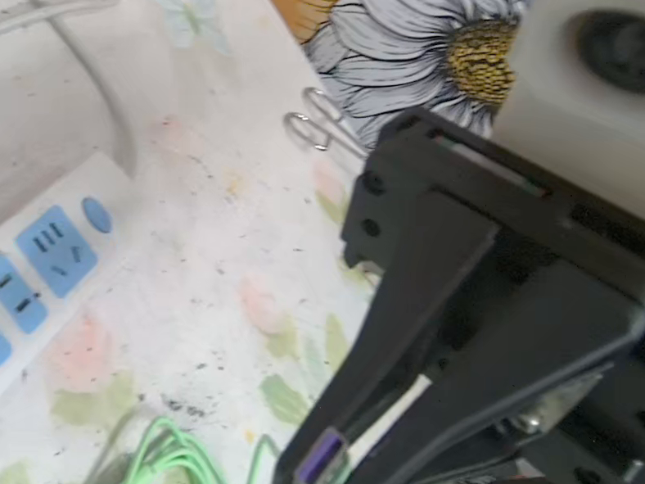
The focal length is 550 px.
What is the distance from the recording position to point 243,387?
0.35m

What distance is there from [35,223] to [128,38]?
0.21 meters

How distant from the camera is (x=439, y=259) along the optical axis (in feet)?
0.53

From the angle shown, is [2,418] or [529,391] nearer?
[529,391]

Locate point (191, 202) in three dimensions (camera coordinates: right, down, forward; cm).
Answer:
(-9.1, -2.6, 38.0)

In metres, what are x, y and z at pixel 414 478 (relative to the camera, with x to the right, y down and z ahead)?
(0.019, 0.053, 0.151)

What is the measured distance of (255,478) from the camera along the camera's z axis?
33.1 cm

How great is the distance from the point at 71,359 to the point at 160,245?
0.339 feet

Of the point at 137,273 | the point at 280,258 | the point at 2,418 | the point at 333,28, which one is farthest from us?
the point at 333,28

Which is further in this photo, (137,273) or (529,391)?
(137,273)

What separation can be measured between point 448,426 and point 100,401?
0.18 meters

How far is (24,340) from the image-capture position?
0.21 meters

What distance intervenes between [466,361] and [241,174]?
0.32 m

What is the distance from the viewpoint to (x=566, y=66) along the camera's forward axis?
0.12 meters

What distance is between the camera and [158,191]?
355 millimetres

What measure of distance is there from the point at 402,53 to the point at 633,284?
1.892 feet

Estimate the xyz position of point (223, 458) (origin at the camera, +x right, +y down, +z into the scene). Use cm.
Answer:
(-5.7, 11.5, 31.5)

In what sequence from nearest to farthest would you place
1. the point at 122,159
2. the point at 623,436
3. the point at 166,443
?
1. the point at 623,436
2. the point at 166,443
3. the point at 122,159

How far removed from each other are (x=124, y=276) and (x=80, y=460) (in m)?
0.10

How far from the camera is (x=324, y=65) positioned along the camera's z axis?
715mm

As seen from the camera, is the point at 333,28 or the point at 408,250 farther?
the point at 333,28

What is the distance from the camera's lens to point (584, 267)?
0.522 feet

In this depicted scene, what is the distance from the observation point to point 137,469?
25.5cm
